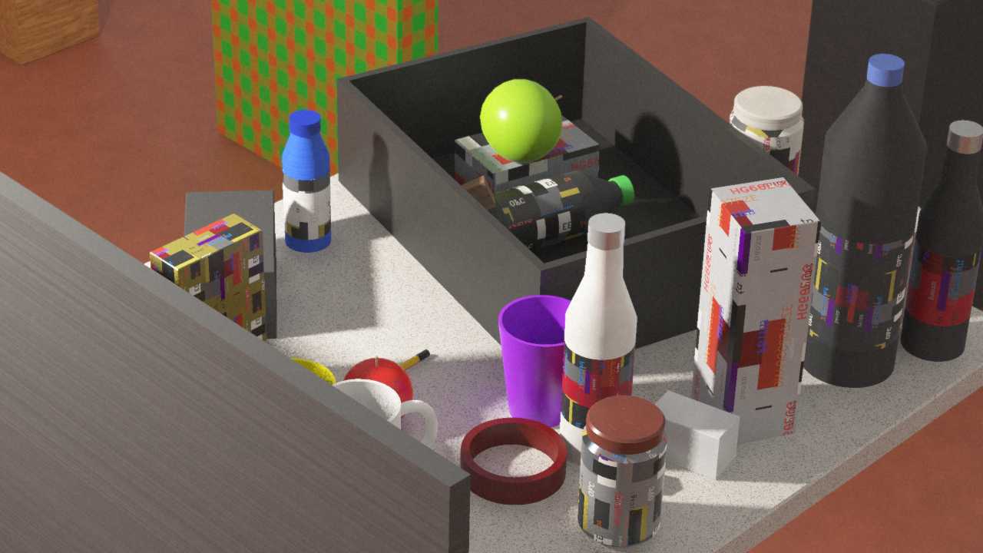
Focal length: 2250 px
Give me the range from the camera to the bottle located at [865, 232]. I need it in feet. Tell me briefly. Seen from the camera, the bottle located at [865, 232] lies at a depth of 6.4 ft.
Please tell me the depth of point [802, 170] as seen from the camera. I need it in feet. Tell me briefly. The range from the camera to point [802, 170] is 11.9 ft.
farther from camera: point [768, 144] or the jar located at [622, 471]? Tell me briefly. Depth comparison of point [768, 144] and the jar located at [622, 471]: the farther is point [768, 144].
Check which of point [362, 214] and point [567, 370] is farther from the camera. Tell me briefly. From the camera's viewpoint, the farther of point [362, 214] and point [567, 370] is point [362, 214].
